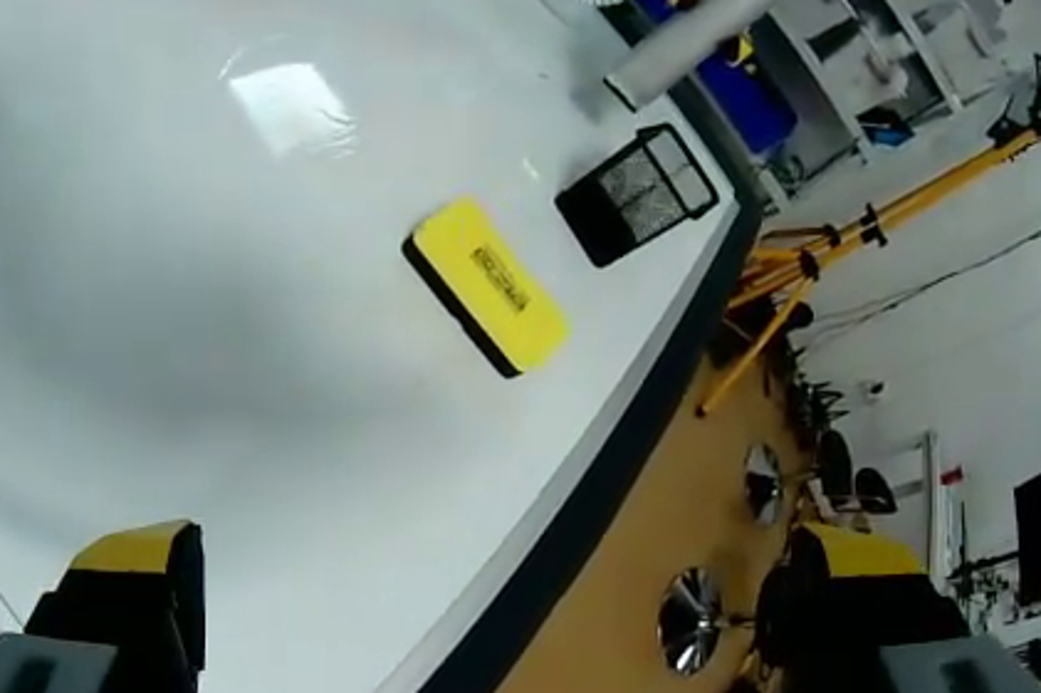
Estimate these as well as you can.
which of the eraser and the probe does the camera see from farther away
Answer in a sentence. Answer: The probe is more distant.
Edge to edge, how wide is the holder? In metres, please. Tell me briefly. Answer: About 0.073m.
Okay, and how long is the eraser? In metres, please. Tell me briefly. Answer: close to 0.112m
What depth would a depth sensor at the camera report for the holder? In metres, please. Answer in a sentence. Answer: It's roughly 0.381m from the lens.
